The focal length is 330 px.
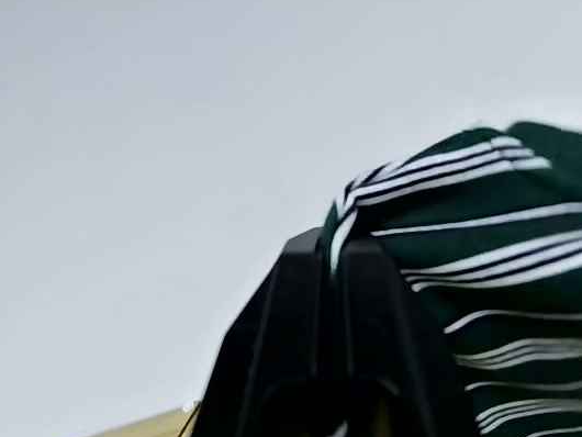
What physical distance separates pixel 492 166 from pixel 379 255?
39mm

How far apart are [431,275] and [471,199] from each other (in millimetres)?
21

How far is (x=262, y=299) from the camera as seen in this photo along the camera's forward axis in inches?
2.55

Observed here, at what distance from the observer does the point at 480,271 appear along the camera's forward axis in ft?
0.256

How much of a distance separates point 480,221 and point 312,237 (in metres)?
0.042

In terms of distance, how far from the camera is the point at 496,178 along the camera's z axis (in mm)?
80

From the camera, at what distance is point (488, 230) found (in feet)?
0.265

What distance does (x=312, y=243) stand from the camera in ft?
0.251

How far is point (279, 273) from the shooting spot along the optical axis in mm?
69

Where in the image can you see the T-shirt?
[528,270]

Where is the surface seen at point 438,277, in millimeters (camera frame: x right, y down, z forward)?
(35, 14, 78)

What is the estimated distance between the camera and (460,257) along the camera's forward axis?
0.279ft

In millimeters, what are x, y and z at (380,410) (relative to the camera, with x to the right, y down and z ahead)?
(15, 32, 54)

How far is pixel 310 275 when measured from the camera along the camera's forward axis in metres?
0.068
